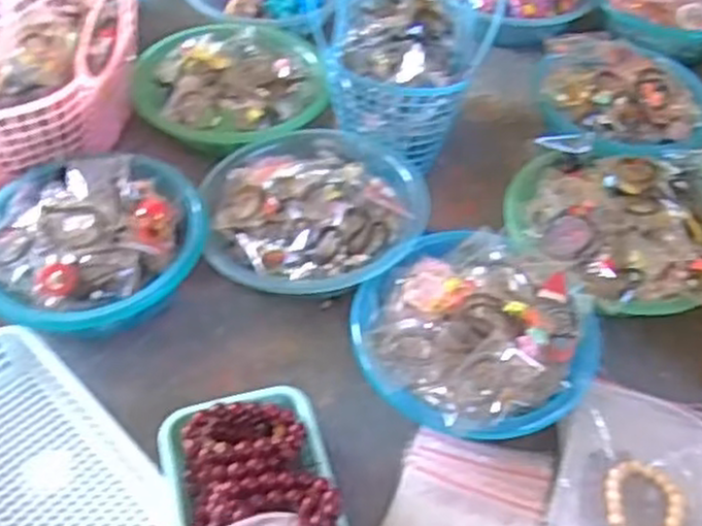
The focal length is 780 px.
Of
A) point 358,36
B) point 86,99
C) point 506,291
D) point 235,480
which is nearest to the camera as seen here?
point 235,480

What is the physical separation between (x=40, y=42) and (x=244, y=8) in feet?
1.078

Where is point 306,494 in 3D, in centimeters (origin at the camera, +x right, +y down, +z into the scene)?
(-3.5, 18.6, 64.0)

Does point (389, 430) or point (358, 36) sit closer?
point (389, 430)

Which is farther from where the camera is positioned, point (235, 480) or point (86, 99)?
point (86, 99)

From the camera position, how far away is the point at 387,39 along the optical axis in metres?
0.896

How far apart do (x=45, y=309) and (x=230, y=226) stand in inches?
7.70

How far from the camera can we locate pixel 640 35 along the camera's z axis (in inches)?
43.90

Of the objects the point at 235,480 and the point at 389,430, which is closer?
the point at 235,480

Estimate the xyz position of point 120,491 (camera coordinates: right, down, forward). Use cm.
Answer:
(-19.8, 19.7, 69.6)

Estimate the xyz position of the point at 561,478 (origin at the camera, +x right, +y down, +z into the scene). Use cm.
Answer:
(17.0, 17.3, 62.9)

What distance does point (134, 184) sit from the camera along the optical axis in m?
0.824

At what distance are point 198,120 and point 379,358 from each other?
403 millimetres

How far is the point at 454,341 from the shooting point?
2.311ft

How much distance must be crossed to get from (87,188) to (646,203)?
22.86 inches

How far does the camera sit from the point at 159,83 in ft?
3.236

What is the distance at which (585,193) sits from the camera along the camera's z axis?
0.824 m

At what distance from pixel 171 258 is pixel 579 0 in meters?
0.722

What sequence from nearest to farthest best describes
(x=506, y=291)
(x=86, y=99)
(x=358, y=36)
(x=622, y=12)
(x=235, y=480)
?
(x=235, y=480), (x=506, y=291), (x=86, y=99), (x=358, y=36), (x=622, y=12)

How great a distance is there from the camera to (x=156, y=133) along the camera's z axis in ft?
3.222

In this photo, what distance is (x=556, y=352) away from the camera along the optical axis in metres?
0.699

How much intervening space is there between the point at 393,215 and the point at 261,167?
6.61 inches

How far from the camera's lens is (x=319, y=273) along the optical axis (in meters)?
0.786
